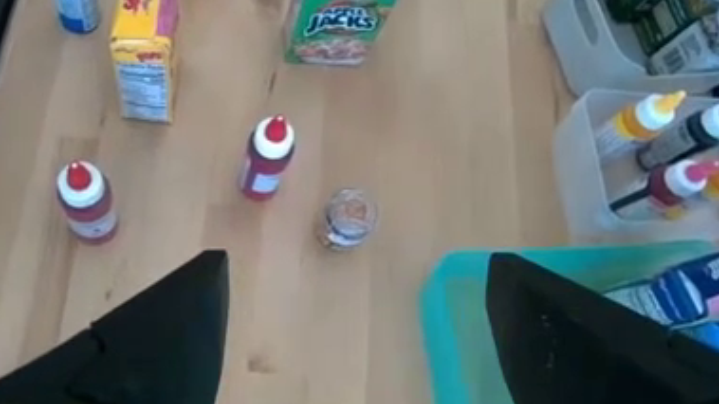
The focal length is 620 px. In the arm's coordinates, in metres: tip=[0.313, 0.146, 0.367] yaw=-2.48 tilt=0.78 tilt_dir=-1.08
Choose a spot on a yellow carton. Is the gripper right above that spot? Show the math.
Yellow carton: pixel (147, 6)
Where the gripper would land: (232, 401)
Gap right in the image ≈ -0.080 m
Gap up in the image ≈ 0.246 m
Image right, in the arm's axes = (cos(yaw), sin(yaw)) = (cos(-2.48), sin(-2.48)) = (-0.789, -0.614)
Image up, in the arm's axes = (-sin(yaw), cos(yaw)) = (0.614, -0.789)
Move = gap right · image right + gap up · image up = -0.080 · (-0.789, -0.614) + 0.246 · (0.614, -0.789) = (0.214, -0.145) m
Target = tip + move = (0.313, 0.146) + (0.214, -0.145) = (0.527, 0.001) m
Distance to move = √(0.214² + (-0.145)²) = 0.258 m
Lined up (within 0.02 m)? 0.258 ≥ 0.02, so no
